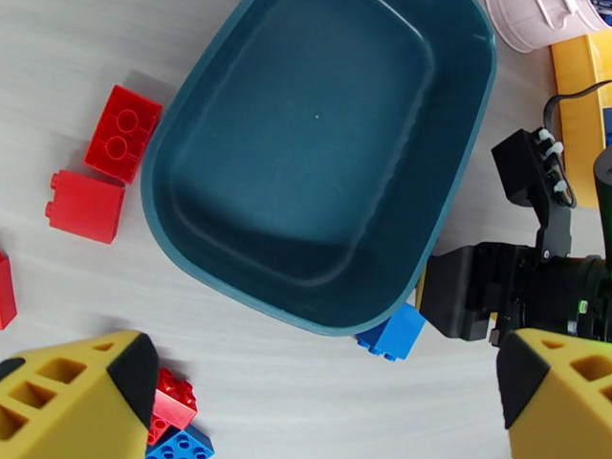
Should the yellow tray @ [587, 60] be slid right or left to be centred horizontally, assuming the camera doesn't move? Left
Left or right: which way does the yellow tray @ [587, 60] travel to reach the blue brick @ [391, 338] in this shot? Left
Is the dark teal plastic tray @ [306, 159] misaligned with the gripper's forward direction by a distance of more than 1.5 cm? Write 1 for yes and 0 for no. 1
